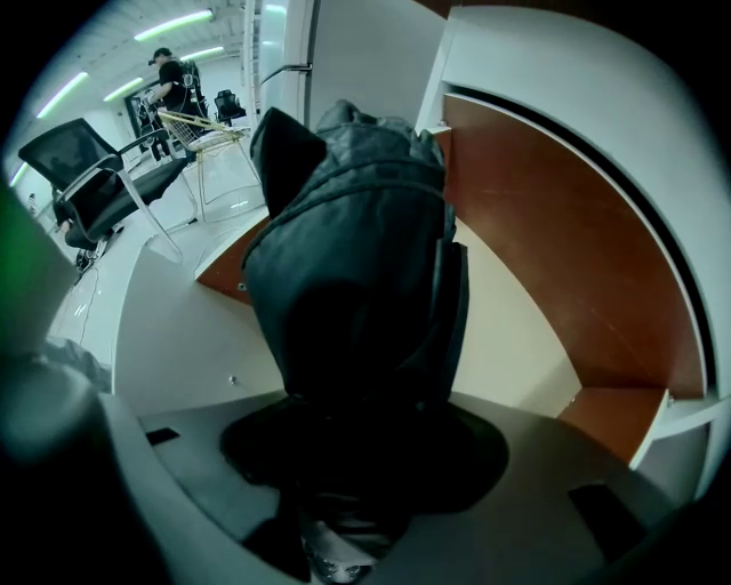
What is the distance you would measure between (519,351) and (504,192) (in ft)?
0.466

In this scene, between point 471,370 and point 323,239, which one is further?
point 471,370

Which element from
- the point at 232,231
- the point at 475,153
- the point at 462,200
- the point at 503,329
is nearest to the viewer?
the point at 475,153

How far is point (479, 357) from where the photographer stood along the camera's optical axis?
0.444ft

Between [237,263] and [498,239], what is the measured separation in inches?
9.81

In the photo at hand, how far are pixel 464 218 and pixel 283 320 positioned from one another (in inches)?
8.17

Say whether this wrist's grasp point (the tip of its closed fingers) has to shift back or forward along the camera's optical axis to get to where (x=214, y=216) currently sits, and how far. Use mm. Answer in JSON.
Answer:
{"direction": "forward", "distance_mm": 718}

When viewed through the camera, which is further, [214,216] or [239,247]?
[214,216]

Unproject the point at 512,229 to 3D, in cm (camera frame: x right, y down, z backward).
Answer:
(13.3, -6.2, -12.2)

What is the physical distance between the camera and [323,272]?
0.062m

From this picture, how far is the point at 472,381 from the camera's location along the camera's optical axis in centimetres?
13.1

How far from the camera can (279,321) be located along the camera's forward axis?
0.071m

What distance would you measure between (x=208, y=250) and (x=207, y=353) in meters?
0.924

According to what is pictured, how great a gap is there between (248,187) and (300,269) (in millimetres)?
1512

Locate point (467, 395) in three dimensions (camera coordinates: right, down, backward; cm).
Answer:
(9.2, 8.8, -13.0)

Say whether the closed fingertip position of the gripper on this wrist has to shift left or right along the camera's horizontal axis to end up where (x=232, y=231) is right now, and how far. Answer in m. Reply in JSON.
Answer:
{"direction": "left", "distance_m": 0.723}

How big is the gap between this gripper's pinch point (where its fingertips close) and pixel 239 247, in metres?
0.136

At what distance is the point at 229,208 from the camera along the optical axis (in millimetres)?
884

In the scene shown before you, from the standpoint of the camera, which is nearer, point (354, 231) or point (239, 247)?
point (354, 231)

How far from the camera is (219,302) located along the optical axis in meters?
0.140

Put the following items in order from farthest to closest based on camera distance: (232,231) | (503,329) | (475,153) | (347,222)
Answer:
(232,231) > (503,329) > (475,153) > (347,222)

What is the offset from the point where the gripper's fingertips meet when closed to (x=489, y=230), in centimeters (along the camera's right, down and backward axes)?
(13.5, -12.3, -4.2)

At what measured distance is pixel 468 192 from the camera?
14.4cm

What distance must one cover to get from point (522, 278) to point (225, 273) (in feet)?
0.928

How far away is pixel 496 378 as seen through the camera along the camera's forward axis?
0.411 feet

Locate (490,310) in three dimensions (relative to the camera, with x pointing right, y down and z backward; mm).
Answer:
(120, 11, -144)

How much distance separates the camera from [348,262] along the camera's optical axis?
62mm
